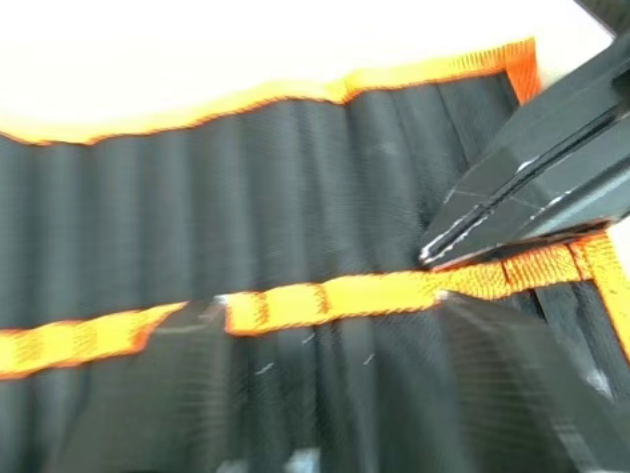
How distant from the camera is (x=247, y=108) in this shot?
0.532 ft

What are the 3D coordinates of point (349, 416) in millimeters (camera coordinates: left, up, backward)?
(-7, -39, -113)

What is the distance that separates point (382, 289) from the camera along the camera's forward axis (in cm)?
12.4

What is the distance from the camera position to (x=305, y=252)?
13.0 cm

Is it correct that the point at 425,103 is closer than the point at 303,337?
No

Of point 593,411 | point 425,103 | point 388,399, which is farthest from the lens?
point 425,103

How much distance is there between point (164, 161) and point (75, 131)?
0.091 feet

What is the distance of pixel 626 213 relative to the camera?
0.119m

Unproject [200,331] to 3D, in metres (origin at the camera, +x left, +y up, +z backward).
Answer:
(0.017, -0.014, -0.076)

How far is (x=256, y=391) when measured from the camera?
0.113m

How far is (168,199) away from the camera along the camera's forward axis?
14.7 centimetres

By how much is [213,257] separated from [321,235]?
27 mm

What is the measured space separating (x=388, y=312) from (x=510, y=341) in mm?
51

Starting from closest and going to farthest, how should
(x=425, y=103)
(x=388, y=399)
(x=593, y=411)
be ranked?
1. (x=593, y=411)
2. (x=388, y=399)
3. (x=425, y=103)

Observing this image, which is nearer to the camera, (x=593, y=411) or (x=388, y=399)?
(x=593, y=411)

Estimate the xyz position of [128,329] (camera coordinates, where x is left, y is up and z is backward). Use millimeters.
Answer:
(43, -22, -119)

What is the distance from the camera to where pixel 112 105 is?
15.6cm

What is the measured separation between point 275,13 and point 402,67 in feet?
0.149

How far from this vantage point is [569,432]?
62mm

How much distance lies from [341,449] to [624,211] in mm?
81

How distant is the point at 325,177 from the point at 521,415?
8.5cm

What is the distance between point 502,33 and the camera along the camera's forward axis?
16.9cm

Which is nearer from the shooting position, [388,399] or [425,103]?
[388,399]
